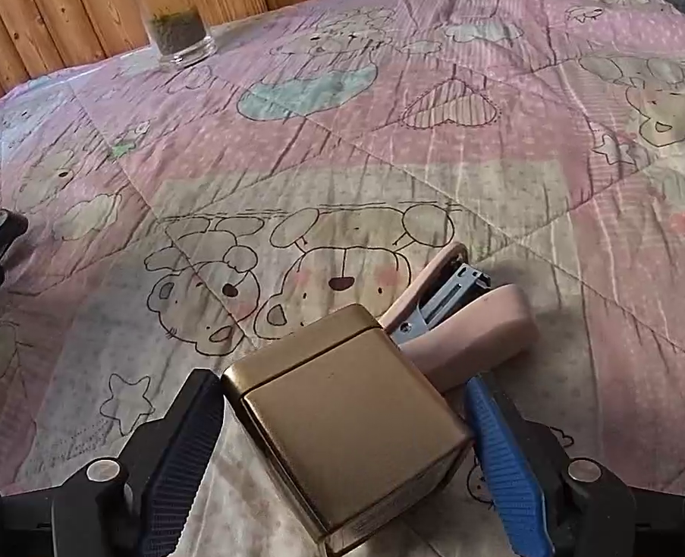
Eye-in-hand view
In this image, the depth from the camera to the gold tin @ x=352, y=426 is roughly 10.4 centimetres.
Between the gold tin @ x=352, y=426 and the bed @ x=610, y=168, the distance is 20.0 centimetres.
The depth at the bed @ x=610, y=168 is 21.4 centimetres.
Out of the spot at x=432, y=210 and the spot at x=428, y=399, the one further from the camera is the spot at x=432, y=210.
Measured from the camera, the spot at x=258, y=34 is 45.7 centimetres away.
